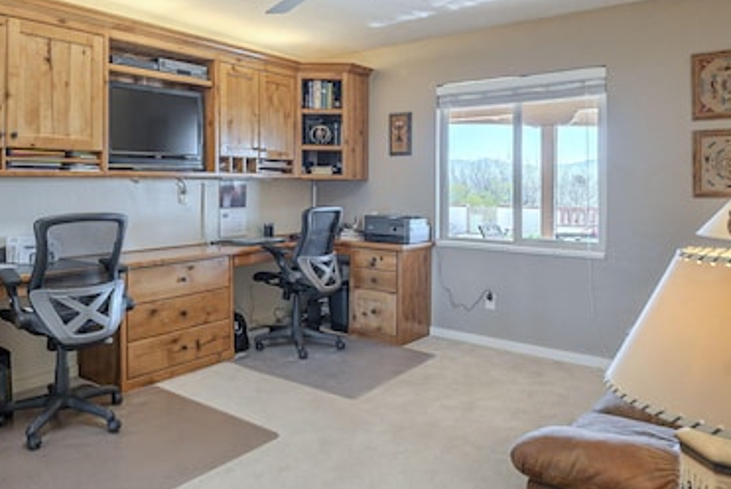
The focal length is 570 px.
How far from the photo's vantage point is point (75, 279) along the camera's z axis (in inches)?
111

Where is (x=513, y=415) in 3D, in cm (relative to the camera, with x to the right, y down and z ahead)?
(78, 93, 347)

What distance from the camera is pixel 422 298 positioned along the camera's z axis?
5.04 meters

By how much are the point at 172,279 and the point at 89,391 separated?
848 mm

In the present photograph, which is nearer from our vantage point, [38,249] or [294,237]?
[38,249]

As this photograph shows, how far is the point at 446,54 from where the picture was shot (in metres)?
4.90

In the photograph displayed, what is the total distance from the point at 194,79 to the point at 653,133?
3.22 m

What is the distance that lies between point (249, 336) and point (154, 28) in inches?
99.0

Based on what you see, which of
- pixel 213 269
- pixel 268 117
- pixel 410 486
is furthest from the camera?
pixel 268 117

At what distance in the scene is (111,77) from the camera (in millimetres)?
3468

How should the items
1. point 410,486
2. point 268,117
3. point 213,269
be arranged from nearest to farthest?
1. point 410,486
2. point 213,269
3. point 268,117

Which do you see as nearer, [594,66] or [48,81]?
[48,81]

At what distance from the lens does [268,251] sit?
4329mm

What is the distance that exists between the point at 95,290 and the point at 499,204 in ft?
10.6

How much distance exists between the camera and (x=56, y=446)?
2.69 m

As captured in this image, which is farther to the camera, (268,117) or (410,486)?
(268,117)

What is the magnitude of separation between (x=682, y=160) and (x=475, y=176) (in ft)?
4.65

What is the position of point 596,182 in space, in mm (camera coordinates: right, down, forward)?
(1617, -474, 4435)

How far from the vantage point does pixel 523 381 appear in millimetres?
4071

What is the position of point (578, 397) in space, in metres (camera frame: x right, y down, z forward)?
(1.23, 0.90, 3.82)

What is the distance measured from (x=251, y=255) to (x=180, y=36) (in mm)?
1710

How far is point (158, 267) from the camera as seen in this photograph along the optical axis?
11.7 ft

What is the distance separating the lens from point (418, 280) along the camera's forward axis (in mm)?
4952
